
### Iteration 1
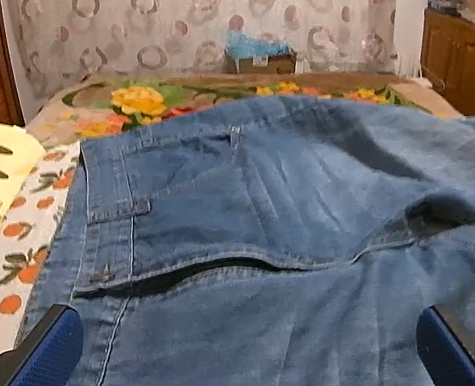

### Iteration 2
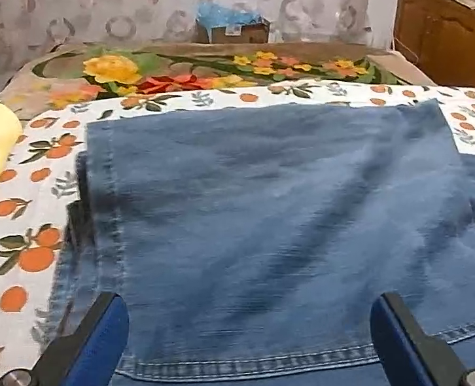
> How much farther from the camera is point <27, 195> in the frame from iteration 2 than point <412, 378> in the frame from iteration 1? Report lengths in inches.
4.5 in.
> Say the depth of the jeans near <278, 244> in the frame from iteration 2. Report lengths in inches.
Approx. 8.5 in.
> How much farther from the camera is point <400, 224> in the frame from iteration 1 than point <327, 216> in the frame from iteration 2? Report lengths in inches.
1.4 in.
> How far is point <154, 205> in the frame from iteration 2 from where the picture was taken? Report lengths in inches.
Approx. 8.9 in.
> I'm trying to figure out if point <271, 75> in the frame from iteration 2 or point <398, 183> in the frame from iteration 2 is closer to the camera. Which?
Point <398, 183> in the frame from iteration 2.
